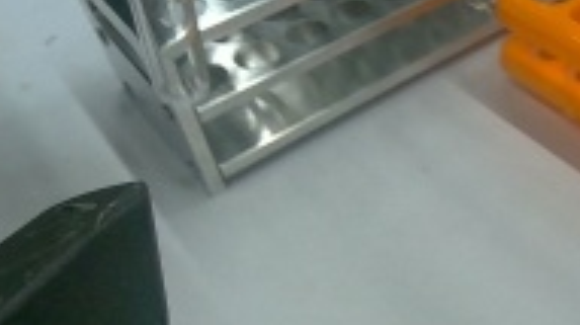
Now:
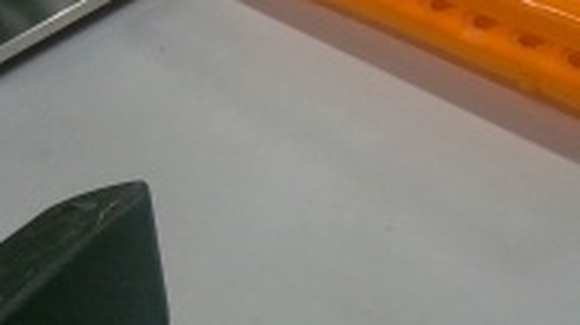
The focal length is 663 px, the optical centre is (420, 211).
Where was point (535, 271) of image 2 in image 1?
out of view
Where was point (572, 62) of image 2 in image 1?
out of view
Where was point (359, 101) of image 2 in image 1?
out of view
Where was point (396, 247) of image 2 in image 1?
out of view
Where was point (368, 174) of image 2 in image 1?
out of view
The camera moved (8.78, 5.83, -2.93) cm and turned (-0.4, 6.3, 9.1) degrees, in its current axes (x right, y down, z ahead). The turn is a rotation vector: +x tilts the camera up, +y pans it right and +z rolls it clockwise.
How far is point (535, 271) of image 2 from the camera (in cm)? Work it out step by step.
Match in image 1: out of view, so can't triangulate
Depth ≈ 20.7 cm
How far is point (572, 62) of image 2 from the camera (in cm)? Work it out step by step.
Match in image 1: out of view, so can't triangulate
Depth ≈ 23.7 cm
